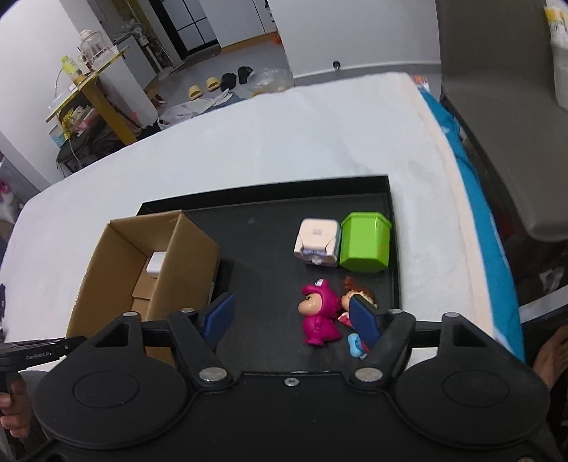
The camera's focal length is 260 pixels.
Query: Let me know the depth of the spot at pixel x=435, y=39.
A. 0.43 m
B. 0.93 m
C. 0.63 m
Result: B. 0.93 m
Query: Quick one: depth of the spot at pixel x=310, y=119?
A. 0.67 m
B. 0.43 m
Result: B. 0.43 m
Query: How far is the black tray at x=270, y=199 located from the pink figurine at x=318, y=313?
A. 0.17 m
B. 0.41 m
C. 0.63 m
D. 0.27 m
Result: A. 0.17 m
Query: Compare the depth of the spot at pixel x=190, y=127 and the black tray at x=270, y=199. Which is farther?
A. the black tray at x=270, y=199
B. the spot at pixel x=190, y=127
Result: B. the spot at pixel x=190, y=127
Query: Depth estimate for the pink figurine at x=318, y=313, please.
A. 0.24 m
B. 0.11 m
Result: A. 0.24 m
